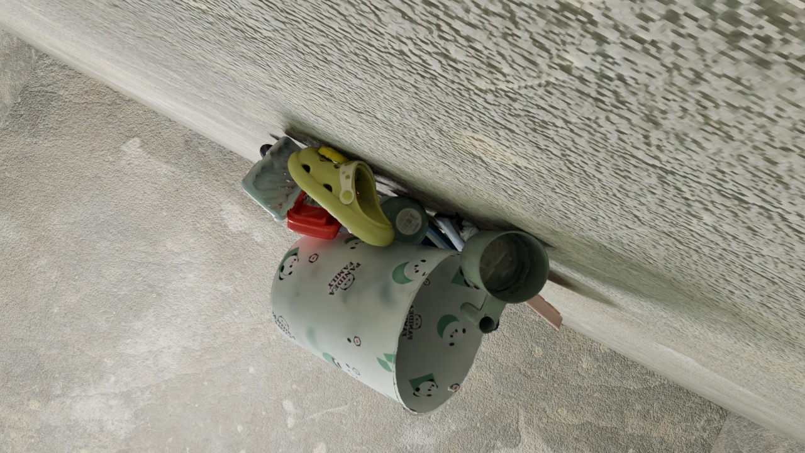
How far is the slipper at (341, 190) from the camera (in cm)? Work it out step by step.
Edges: (292, 153), (393, 241)
Real size across the view ~ 18.1 cm
Apparent size = sqrt((393 - 292)**2 + (241 - 153)**2) = 134 px
Focal length ~ 580 px
Distance = focal length * real size / apparent size = 580 * 18.1 / 134 = 78.3 cm
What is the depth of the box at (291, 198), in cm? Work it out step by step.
Edges: (278, 140), (331, 239)
Real size across the view ~ 16.9 cm
Apparent size = sqrt((331 - 278)**2 + (239 - 140)**2) = 112 px
Distance = focal length * real size / apparent size = 580 * 16.9 / 112 = 87.5 cm
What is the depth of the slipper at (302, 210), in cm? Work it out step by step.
Edges: (322, 146), (322, 238)
Real size across the view ~ 17.9 cm
Apparent size = 238 - 146 = 92 px
Distance = focal length * real size / apparent size = 580 * 17.9 / 92 = 112.8 cm
